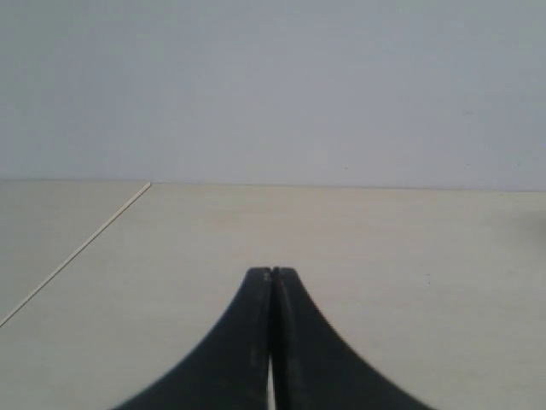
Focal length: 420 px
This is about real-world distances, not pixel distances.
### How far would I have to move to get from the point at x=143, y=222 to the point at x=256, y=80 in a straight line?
about 0.268 m

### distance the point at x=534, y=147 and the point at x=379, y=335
about 0.400 m

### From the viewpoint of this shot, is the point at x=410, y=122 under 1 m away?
yes

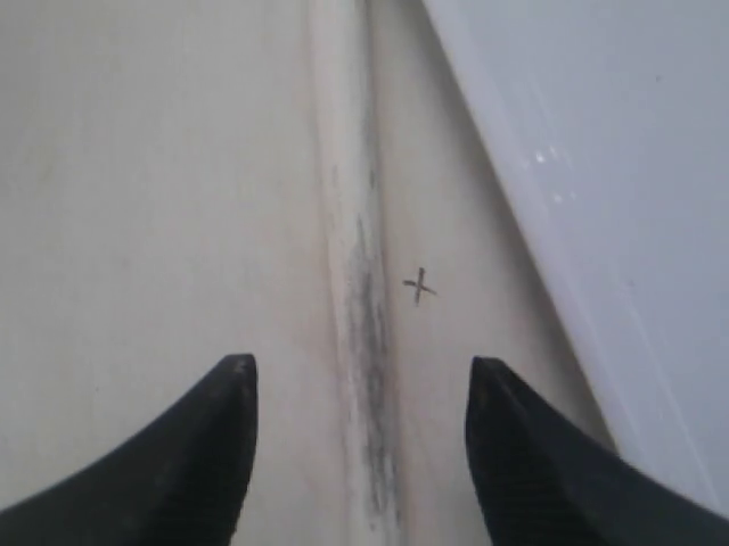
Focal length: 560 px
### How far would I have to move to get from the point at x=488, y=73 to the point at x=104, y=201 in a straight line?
about 0.109 m

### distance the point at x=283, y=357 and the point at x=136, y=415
about 0.047 m

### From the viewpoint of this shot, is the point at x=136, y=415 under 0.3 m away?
yes

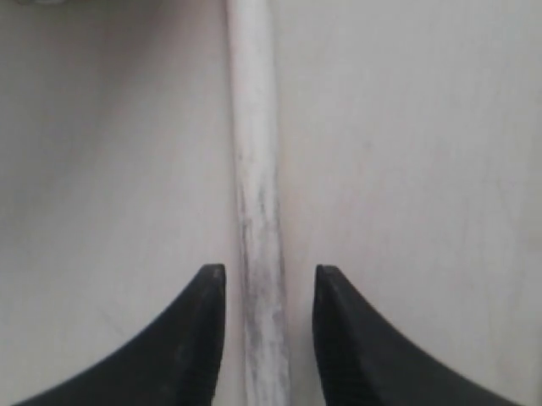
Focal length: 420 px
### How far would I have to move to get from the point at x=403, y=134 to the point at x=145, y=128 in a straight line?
about 0.086 m

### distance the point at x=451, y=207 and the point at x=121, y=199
about 0.108 m

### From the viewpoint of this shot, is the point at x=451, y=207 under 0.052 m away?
no

